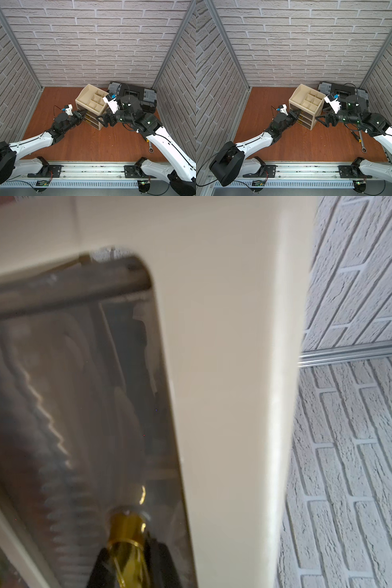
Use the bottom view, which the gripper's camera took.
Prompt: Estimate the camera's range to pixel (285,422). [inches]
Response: 2.6

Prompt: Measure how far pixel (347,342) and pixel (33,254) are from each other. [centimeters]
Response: 90.9

